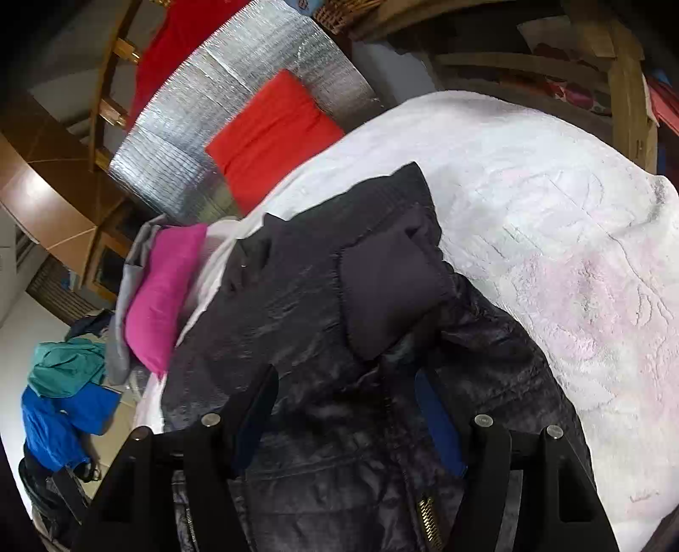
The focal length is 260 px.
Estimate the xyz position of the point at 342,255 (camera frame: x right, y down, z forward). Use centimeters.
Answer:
(-0.1, -3.6, 21.3)

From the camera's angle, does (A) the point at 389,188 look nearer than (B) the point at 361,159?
Yes

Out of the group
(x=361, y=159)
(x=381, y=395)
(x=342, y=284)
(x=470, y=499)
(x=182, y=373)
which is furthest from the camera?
(x=361, y=159)

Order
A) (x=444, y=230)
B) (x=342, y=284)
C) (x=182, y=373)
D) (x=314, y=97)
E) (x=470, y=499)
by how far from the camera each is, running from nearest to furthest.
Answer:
(x=470, y=499), (x=342, y=284), (x=444, y=230), (x=182, y=373), (x=314, y=97)

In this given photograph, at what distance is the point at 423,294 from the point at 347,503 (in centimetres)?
14.8

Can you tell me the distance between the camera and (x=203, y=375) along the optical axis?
0.831 ft

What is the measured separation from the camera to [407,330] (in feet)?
0.51

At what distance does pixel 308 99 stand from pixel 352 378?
0.81 metres

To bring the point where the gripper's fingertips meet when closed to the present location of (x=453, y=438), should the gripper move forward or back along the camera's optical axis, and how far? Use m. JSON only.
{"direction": "back", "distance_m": 0.060}

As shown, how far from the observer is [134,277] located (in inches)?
18.22

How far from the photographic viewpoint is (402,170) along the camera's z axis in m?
0.25

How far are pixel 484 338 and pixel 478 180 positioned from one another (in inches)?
7.27

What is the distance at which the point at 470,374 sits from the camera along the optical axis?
13.9cm

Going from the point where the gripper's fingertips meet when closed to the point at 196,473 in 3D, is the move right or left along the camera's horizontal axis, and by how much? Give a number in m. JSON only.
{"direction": "left", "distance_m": 0.039}

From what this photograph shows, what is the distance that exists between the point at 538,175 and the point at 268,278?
345mm

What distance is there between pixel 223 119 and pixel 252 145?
22.2 centimetres

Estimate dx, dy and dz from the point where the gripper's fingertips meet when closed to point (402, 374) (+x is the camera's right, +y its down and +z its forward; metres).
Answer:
(0.039, 0.015, 0.039)

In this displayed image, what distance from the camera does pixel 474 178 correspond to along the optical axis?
0.776 feet

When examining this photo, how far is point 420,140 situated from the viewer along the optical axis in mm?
338

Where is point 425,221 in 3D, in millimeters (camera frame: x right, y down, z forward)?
(56, -54, 169)

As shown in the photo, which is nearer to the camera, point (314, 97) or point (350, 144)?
point (350, 144)

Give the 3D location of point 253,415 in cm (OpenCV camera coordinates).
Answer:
(-3.2, 4.1, 8.2)

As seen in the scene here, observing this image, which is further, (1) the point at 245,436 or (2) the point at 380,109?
(2) the point at 380,109

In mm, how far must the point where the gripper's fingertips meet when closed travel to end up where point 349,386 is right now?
62

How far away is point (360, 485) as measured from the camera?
141mm

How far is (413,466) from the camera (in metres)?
0.13

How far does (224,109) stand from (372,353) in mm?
979
